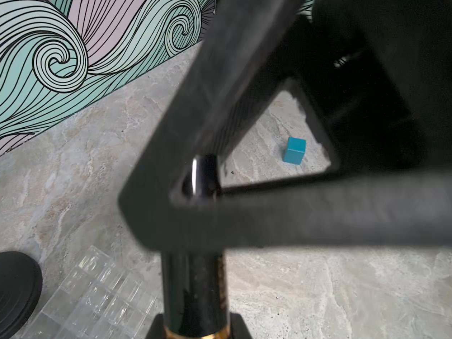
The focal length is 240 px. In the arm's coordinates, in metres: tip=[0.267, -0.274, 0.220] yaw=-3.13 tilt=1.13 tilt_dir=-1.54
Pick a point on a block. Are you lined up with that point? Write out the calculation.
Block: pixel (294, 154)
Where the gripper would land, going straight down: (198, 325)
Error right in the image ≈ 0.155 m
Error up in the image ≈ 0.277 m
Image right, in the arm's axes = (cos(yaw), sin(yaw)) = (cos(-3.13), sin(-3.13)) = (-1.000, -0.012)
Image up, in the arm's axes = (-sin(yaw), cos(yaw)) = (0.012, -1.000)
Move = error right · image right + error up · image up = 0.155 · (-1.000, -0.012) + 0.277 · (0.012, -1.000) = (-0.152, -0.279) m
Goal = tip + move = (0.267, -0.274) + (-0.152, -0.279) = (0.115, -0.553) m
Distance to move = √((-0.152)² + (-0.279)²) = 0.318 m
Lined up (within 0.02 m)? 0.318 ≥ 0.02, so no
